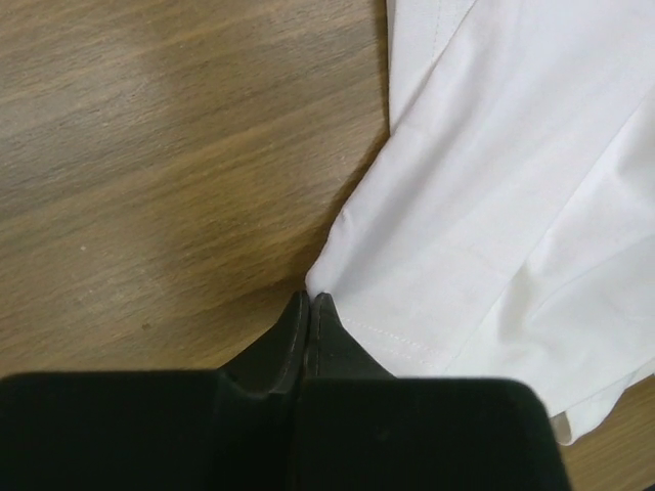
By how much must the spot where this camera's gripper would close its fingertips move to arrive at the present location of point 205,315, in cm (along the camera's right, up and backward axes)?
(-4.1, -0.6, -0.1)

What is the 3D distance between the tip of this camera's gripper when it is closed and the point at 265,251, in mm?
25

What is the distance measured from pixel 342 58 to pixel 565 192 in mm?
105

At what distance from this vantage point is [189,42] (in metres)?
0.11

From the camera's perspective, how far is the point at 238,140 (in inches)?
5.04

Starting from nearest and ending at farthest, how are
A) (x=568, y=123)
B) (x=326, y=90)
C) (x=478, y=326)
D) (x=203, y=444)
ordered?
(x=203, y=444) < (x=326, y=90) < (x=568, y=123) < (x=478, y=326)

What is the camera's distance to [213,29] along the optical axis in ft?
0.37

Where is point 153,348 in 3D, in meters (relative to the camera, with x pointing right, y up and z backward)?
(-0.067, -0.037, -0.150)

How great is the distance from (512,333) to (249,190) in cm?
14.0

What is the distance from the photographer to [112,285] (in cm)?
13.6

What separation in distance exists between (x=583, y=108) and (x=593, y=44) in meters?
0.02

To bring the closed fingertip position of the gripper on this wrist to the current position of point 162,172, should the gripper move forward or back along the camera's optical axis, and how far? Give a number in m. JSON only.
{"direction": "back", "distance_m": 0.024}

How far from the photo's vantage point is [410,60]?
0.13 metres

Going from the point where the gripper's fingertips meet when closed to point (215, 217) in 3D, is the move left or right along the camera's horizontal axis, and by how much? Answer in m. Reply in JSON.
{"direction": "left", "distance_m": 0.033}

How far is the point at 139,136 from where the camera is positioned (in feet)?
0.39

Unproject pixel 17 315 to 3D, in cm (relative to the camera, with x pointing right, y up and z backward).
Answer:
(-10.4, -2.2, -13.1)

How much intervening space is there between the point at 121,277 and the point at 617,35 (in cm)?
19.3

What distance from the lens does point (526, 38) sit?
13.4cm

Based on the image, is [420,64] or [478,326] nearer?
[420,64]

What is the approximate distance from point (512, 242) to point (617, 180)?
0.05m

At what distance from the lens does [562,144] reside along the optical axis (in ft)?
0.50

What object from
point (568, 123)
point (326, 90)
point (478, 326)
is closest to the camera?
point (326, 90)

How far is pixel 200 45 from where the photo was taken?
0.11 meters

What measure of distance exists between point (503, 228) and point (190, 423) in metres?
0.15

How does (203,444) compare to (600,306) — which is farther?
(600,306)

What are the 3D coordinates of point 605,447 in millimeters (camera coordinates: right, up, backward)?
(197, -141, -284)

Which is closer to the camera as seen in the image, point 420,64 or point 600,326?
point 420,64
